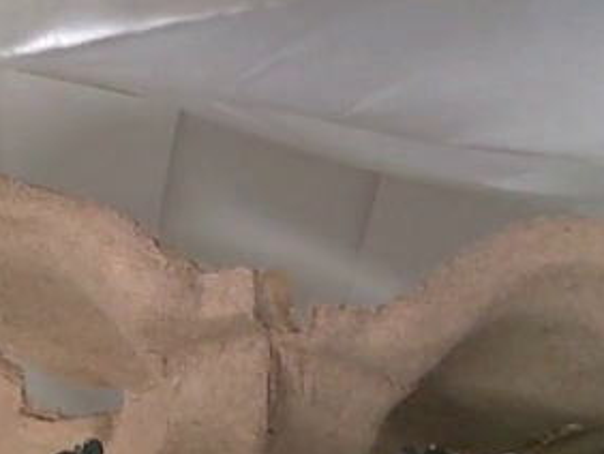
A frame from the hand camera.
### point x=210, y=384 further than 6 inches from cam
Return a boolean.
False

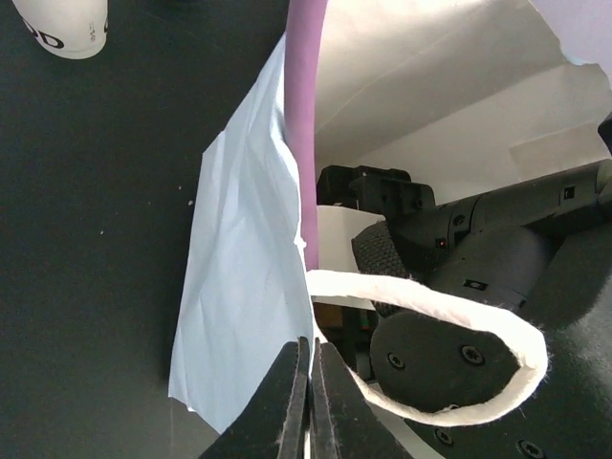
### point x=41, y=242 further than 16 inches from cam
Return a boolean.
False

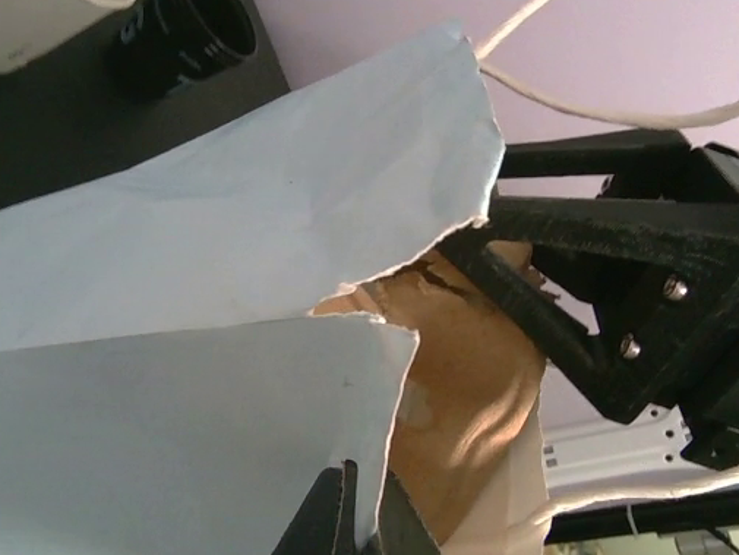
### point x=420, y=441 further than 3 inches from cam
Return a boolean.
True

